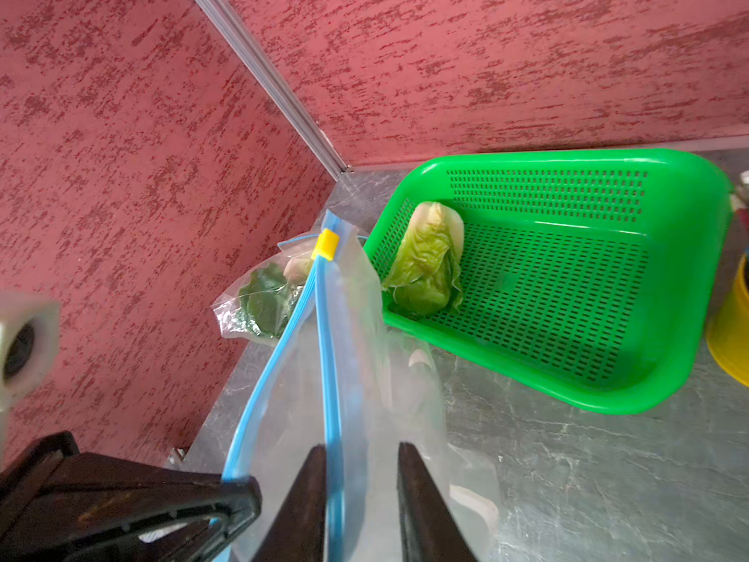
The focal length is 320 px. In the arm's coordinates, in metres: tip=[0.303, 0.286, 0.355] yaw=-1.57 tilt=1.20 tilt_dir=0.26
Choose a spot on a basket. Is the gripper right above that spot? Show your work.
Basket: pixel (649, 165)
Where the gripper would land: (358, 466)
Offset right in the image ~ 0.205 m
Offset up in the image ~ 0.280 m
Image right, in the arm's axes = (cos(yaw), sin(yaw)) = (cos(-1.57), sin(-1.57)) = (0.001, -1.000)
Image up, in the arm's axes = (-sin(yaw), cos(yaw)) = (1.000, 0.001)
Move = offset right * image right + offset up * image up = 0.205 * (0.001, -1.000) + 0.280 * (1.000, 0.001) = (0.280, -0.205) m
Goal = tip + move = (0.303, 0.286) + (0.280, -0.205) = (0.583, 0.081) m
Length of the move = sqrt(0.280**2 + (-0.205)**2) = 0.347 m
Lined up (within 0.02 m)? 0.347 >= 0.02, so no
